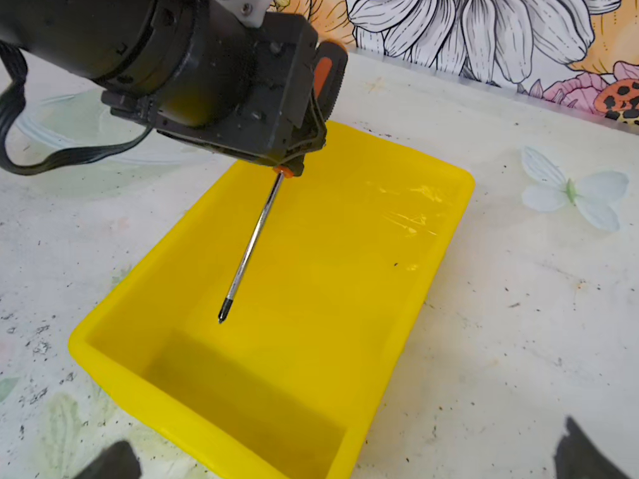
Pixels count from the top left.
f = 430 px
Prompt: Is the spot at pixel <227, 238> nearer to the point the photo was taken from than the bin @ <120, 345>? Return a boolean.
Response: false

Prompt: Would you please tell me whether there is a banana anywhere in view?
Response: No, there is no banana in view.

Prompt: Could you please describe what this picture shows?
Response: A dark robotic gripper holds a screwdriver with its tip pointing down over an empty yellow tray on a whitish, speckled surface decorated with faint floral and butterfly-like designs.

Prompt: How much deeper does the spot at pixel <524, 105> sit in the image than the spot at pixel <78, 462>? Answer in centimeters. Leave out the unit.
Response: 17.7

